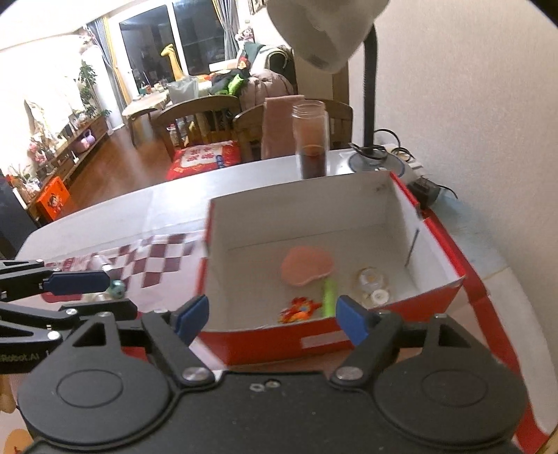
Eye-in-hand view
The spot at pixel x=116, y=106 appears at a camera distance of 139 inches.
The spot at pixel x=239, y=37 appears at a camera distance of 133 inches.
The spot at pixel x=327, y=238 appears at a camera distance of 16 inches.
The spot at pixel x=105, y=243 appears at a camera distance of 20 inches.
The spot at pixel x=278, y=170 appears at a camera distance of 23 inches.
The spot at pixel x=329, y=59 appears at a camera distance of 11 inches.
